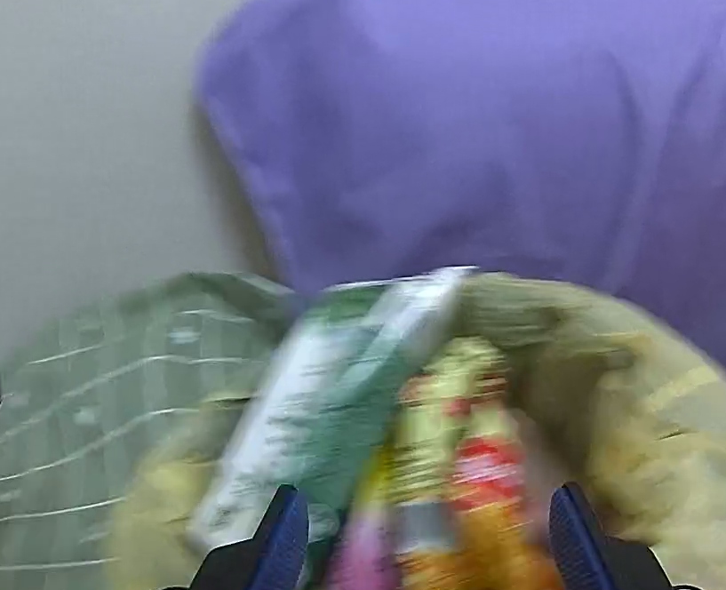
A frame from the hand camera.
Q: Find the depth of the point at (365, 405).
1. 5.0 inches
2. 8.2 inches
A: 2
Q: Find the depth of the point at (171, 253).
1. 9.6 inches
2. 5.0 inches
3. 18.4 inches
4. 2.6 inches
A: 3
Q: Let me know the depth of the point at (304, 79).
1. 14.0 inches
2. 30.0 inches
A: 1
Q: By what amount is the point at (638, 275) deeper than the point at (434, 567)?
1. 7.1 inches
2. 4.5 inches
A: 1
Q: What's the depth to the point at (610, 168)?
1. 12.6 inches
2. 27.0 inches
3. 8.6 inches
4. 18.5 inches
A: 1
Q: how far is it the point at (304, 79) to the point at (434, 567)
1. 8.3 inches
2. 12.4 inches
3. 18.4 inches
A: 2
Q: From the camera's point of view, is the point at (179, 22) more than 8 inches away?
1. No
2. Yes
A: 2
